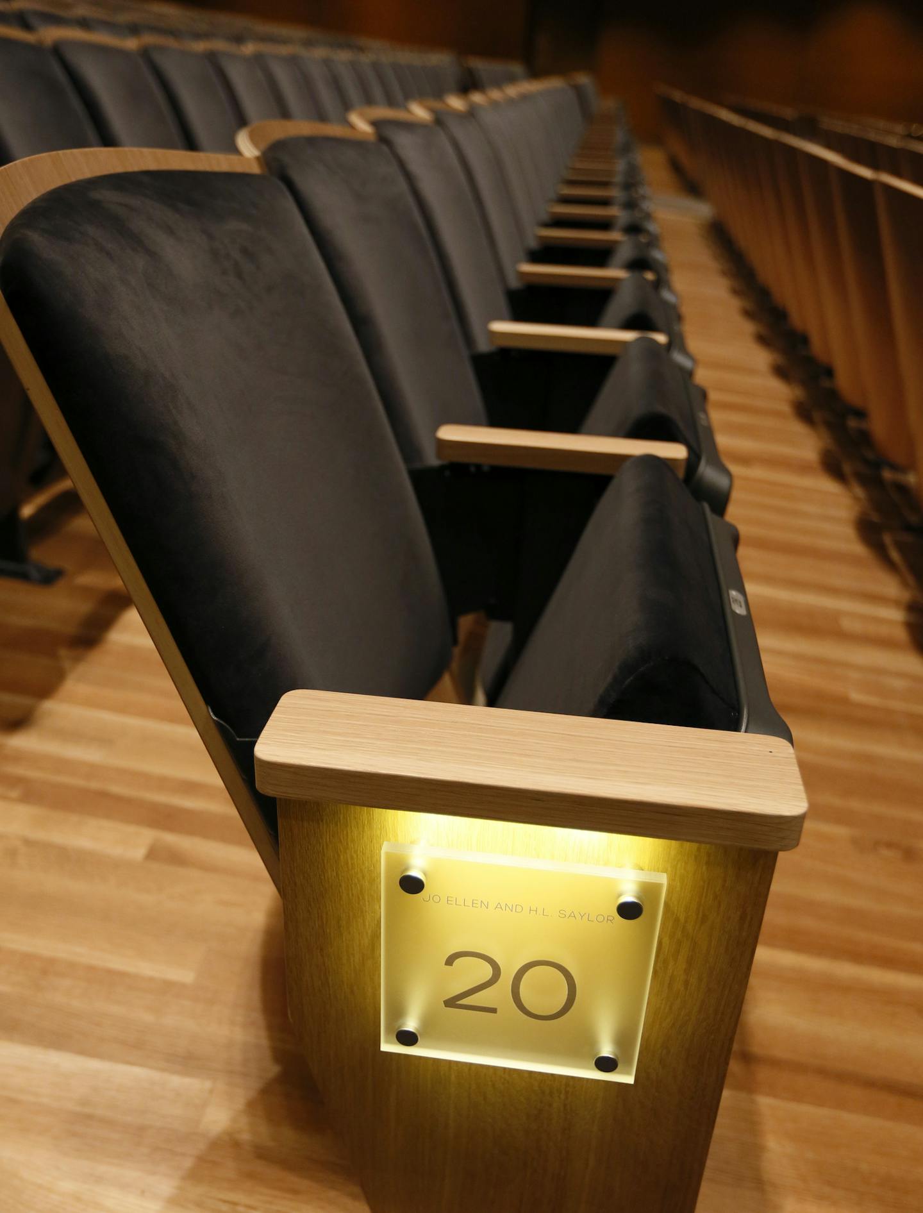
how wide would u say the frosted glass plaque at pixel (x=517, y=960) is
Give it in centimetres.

roughly 15.7 cm

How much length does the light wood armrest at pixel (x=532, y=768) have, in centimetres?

roughly 29.6 cm

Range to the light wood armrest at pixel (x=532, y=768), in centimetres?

roughly 86.6 cm

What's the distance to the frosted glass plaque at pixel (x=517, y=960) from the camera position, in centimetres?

roughly 94.1 cm

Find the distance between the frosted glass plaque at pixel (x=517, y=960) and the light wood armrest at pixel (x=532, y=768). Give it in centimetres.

roughly 14.0 cm

